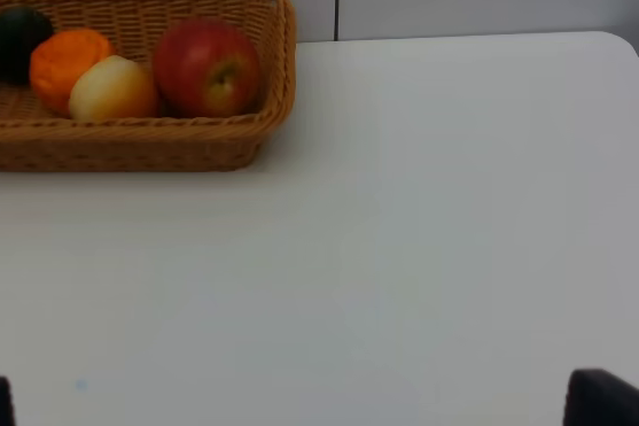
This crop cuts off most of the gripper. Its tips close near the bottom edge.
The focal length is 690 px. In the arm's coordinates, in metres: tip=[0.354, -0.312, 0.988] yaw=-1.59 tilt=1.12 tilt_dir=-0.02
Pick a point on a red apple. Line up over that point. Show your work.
Red apple: at (209, 67)
Where the gripper would land: below the picture
Gap right in the picture: about -0.049 m
Gap up in the picture: about 0.387 m
Picture right, in the arm's axes = (cos(yaw), sin(yaw)) = (cos(-1.59), sin(-1.59)) = (-0.019, -1.000)
Picture up, in the arm's axes = (-sin(yaw), cos(yaw)) = (1.000, -0.019)
Move = gap right * picture right + gap up * picture up = -0.049 * (-0.019, -1.000) + 0.387 * (1.000, -0.019) = (0.388, 0.042) m
Goal = tip + move = (0.354, -0.312) + (0.388, 0.042) = (0.742, -0.270) m
Length of the move = sqrt(0.388^2 + 0.042^2) = 0.390 m
Already lined up (within 0.02 m)? 0.390 >= 0.02, so no
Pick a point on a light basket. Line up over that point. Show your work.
Light basket: at (124, 141)
Where the gripper would land: below the picture
Gap right in the picture: about -0.110 m
Gap up in the picture: about 0.326 m
Picture right, in the arm's axes = (cos(yaw), sin(yaw)) = (cos(-1.59), sin(-1.59)) = (-0.019, -1.000)
Picture up, in the arm's axes = (-sin(yaw), cos(yaw)) = (1.000, -0.019)
Move = gap right * picture right + gap up * picture up = -0.110 * (-0.019, -1.000) + 0.326 * (1.000, -0.019) = (0.328, 0.104) m
Goal = tip + move = (0.354, -0.312) + (0.328, 0.104) = (0.682, -0.208) m
Length of the move = sqrt(0.328^2 + 0.104^2) = 0.344 m
Already lined up (within 0.02 m)? 0.344 >= 0.02, so no
